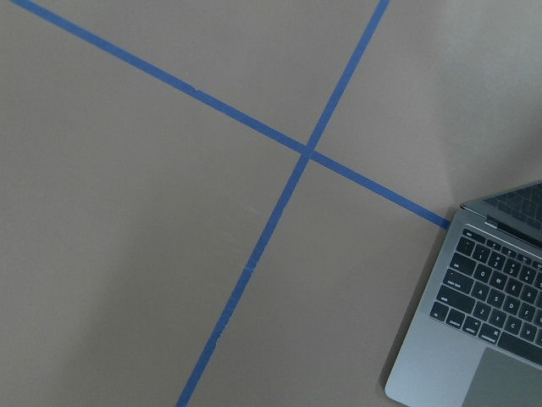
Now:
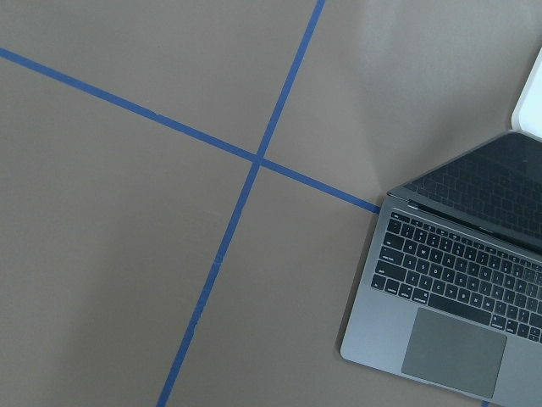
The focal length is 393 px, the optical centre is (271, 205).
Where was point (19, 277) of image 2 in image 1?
[28, 262]
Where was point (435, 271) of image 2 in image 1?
[511, 306]
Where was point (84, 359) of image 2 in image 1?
[90, 361]
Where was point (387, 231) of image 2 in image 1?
[456, 252]
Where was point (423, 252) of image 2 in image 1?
[497, 281]
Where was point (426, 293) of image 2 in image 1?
[497, 331]
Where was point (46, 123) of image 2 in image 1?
[72, 91]
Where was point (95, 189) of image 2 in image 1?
[119, 170]
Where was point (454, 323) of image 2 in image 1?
[528, 371]
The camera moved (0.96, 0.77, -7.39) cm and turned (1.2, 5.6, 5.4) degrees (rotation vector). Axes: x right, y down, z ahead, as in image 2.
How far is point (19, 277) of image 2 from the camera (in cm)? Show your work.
In image 1: (28, 262)
Lens distortion: small
With the camera's turn undone = (28, 262) rotated by (-1.2, -5.6, -5.4) degrees = (-22, 301)
Parallax in x = -22 - 19 = -41 px
Pixels from centre = -22 - 271 = -293 px
Depth = (focal length * move right - pixels from centre * move ahead) / parallax = (393 * 0.96 - (-293) * (-7.39)) / (-41) = (377.28 - 2165.27) / (-41) = -1787.99 / (-41) = 43.6 cm
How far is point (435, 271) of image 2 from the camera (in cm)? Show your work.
In image 1: (511, 306)
Lens distortion: small
With the camera's turn undone = (511, 306) rotated by (-1.2, -5.6, -5.4) degrees = (470, 289)
Parallax in x = 470 - 435 = 35 px
Pixels from centre = 470 - 271 = 199 px
Depth = (focal length * move right - pixels from centre * move ahead) / parallax = (393 * 0.96 - 199 * (-7.39)) / 35 = (377.28 - (-1470.61)) / 35 = 1847.89 / 35 = 52.8 cm
